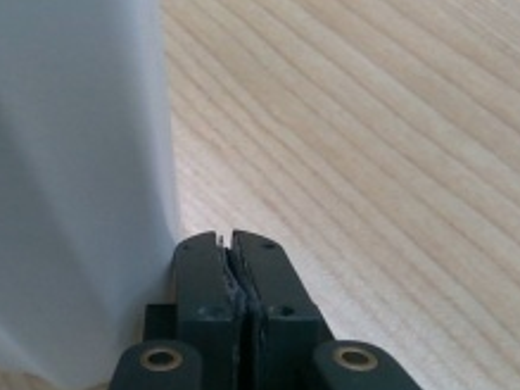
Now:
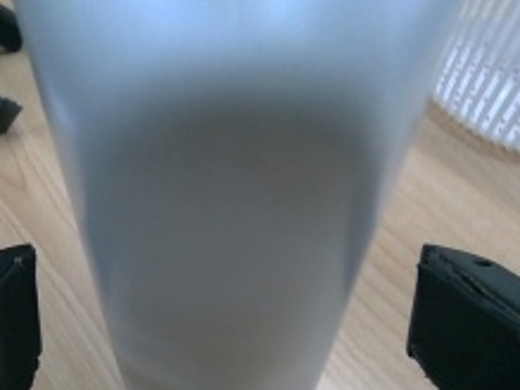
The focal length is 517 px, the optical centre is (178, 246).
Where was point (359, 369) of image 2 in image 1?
[269, 145]
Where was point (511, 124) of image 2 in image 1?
out of view
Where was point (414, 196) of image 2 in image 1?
out of view
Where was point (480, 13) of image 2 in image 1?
out of view
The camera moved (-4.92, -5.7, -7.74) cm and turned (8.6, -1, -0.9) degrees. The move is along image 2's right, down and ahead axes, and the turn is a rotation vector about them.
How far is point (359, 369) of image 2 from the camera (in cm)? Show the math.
Same point in image 1: (269, 145)
Lens distortion: small
Corrected for the turn = (269, 145) rotated by (-8.6, 1, 0.9) degrees = (278, 225)
Disparity in y = 225 - 369 = -144 px
Pixels from centre = 225 - 246 = -21 px
Depth = (focal length · move down - pixels from centre · move ahead) / disparity = (517 · (-5.7) - (-21) · (-7.74)) / (-144) = (-2946.9 - 162.54) / (-144) = -3109.44 / (-144) = 21.6 cm
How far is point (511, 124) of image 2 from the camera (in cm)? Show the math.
Same point in image 1: out of view, so can't triangulate
Depth by eye ≈ 26.0 cm
